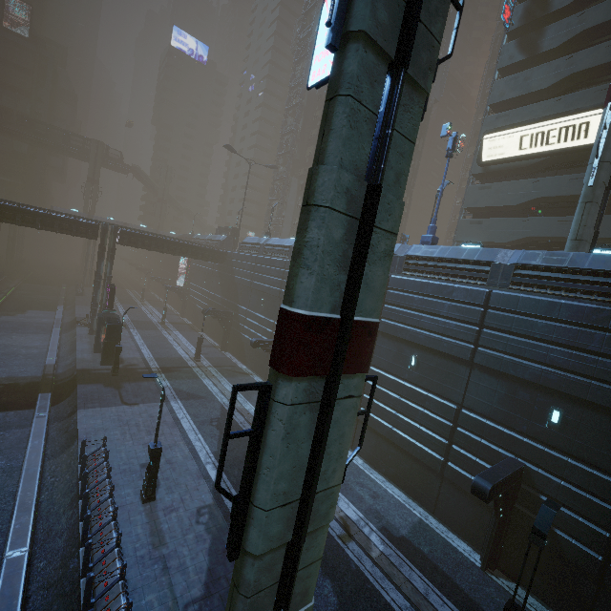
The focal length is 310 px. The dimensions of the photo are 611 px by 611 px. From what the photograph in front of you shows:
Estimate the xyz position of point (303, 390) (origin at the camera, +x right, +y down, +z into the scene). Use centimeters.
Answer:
(-4, 152, 543)

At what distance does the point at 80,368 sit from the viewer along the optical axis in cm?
2445

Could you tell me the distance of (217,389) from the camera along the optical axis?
25.9m

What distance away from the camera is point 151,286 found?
74438 millimetres

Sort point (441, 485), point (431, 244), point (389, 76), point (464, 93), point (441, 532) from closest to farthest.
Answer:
point (389, 76)
point (441, 532)
point (441, 485)
point (431, 244)
point (464, 93)

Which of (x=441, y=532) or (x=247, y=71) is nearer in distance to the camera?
(x=441, y=532)

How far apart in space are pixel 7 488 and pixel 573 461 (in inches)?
939

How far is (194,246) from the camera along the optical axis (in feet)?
121

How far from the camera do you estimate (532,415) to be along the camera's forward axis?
42.7 feet

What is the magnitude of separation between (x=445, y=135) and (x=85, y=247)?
279 ft

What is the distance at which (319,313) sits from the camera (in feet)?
17.3

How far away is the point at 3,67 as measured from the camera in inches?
2527

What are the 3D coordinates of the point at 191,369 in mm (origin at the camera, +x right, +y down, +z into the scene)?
(-10795, 6097, 28906)

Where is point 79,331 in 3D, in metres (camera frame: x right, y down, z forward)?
(-24.62, 2.86, 33.31)

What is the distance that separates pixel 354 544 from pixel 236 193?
74382 millimetres

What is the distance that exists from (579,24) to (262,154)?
5819 cm

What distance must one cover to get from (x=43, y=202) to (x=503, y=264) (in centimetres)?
10008

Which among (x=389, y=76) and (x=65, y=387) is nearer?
(x=389, y=76)

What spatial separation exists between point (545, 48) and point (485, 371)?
27.1 metres

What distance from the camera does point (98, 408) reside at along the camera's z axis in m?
19.5

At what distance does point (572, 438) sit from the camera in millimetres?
11953

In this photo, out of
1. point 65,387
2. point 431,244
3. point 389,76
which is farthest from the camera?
point 65,387

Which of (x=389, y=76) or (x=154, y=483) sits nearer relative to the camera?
(x=389, y=76)
